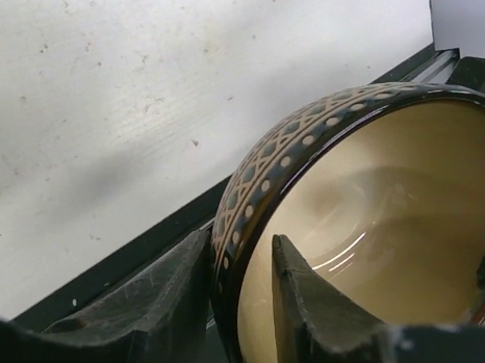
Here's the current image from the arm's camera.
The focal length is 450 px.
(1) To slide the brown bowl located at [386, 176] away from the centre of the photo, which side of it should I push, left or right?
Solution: left
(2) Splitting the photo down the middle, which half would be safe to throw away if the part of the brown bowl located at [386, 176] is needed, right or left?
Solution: left
